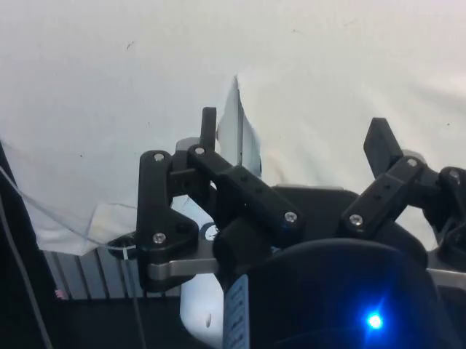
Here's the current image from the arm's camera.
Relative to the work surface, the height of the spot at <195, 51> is 0.0 centimetres.
